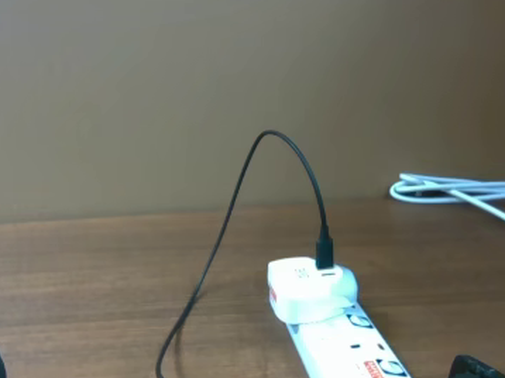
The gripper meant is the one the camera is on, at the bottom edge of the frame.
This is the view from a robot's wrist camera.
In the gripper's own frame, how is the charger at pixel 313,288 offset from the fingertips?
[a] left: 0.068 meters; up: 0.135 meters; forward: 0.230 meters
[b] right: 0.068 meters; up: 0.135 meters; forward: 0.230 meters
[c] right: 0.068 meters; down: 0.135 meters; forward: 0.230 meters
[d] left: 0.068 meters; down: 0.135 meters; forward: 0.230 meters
[c] right: 0.068 meters; down: 0.135 meters; forward: 0.230 meters
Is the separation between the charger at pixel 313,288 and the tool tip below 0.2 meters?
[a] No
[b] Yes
[a] No
